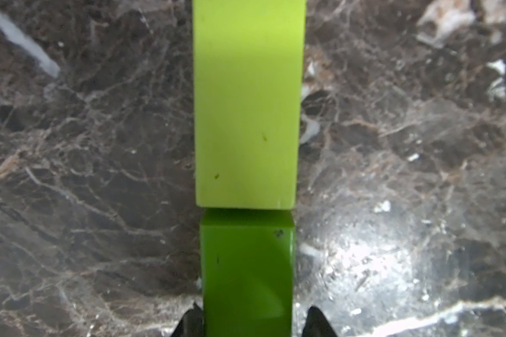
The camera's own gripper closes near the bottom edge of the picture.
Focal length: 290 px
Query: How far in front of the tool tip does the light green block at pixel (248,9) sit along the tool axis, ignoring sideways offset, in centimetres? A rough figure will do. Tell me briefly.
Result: Approximately 2 cm.
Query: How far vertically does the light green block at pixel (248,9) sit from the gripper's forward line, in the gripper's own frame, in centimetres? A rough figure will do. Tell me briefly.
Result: 9 cm up relative to the gripper axis.
